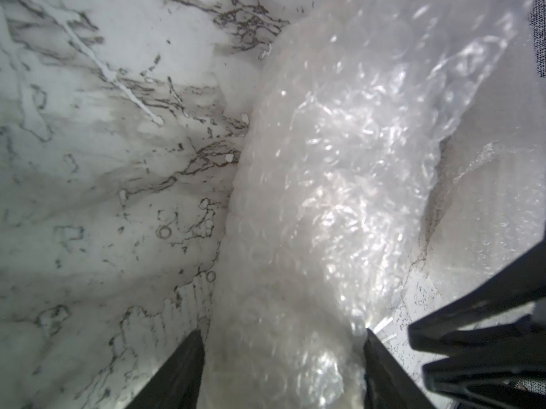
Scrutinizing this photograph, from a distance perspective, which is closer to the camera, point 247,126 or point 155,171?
point 155,171

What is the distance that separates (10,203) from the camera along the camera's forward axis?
0.238 feet

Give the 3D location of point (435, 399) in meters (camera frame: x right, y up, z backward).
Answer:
(0.192, -0.217, -0.280)

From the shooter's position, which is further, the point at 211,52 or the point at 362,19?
the point at 211,52

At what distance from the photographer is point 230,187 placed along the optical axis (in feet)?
0.38

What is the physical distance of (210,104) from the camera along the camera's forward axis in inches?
4.34

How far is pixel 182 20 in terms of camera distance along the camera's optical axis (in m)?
0.10

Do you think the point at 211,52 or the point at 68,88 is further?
the point at 211,52

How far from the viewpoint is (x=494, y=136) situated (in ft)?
0.79

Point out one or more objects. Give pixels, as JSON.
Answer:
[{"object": "wrap", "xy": [312, 211]}]

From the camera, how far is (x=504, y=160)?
0.754 feet

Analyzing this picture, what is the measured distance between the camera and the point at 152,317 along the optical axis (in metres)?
0.10

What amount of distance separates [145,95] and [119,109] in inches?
0.45

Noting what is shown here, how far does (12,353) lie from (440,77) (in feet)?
0.51

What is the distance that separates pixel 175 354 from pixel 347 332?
2.33 inches

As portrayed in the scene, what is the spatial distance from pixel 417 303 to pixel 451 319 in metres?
0.17

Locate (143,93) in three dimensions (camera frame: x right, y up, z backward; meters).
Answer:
(-0.052, 0.042, -0.094)

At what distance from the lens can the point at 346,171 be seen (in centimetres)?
7.6
